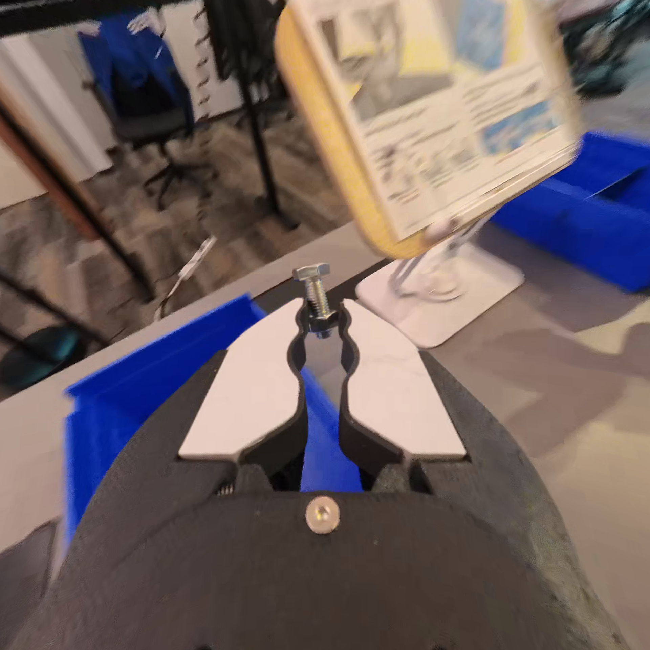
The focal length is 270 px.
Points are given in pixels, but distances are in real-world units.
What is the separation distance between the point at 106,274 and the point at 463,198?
7.434ft

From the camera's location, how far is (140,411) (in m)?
0.346

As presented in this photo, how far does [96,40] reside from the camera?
1.882 metres

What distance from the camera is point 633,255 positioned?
1.206 ft

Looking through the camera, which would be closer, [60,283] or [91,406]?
[91,406]

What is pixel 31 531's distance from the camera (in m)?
0.297

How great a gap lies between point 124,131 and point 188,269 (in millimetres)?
1351

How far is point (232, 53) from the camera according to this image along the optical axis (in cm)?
137.5

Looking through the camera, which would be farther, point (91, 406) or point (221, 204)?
point (221, 204)

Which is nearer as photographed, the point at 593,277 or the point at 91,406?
the point at 91,406

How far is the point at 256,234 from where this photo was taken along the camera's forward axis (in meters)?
1.953

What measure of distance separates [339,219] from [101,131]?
324.6 centimetres

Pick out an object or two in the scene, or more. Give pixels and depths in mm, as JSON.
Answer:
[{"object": "blue bin", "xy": [159, 365], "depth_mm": 324}, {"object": "nutted bolt", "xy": [314, 293], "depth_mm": 133}]

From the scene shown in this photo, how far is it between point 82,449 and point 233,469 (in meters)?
0.293

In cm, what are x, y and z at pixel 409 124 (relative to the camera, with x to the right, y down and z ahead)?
(8.0, -18.9, 25.7)

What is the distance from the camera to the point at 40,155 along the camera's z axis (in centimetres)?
117.6

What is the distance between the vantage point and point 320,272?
12.8cm

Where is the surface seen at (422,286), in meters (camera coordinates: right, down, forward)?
(0.157, -0.061, 0.438)
